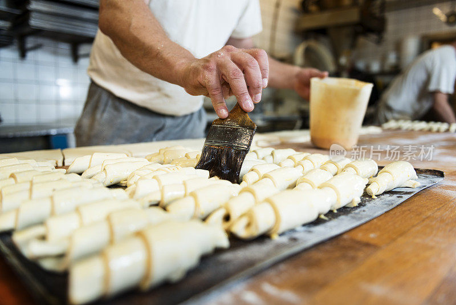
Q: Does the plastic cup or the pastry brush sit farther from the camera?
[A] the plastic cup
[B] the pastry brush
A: [A]
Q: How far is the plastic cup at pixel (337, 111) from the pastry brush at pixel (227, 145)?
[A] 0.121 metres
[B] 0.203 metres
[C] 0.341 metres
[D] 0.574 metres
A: [C]
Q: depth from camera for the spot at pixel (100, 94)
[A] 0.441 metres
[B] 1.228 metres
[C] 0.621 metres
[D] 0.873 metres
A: [D]
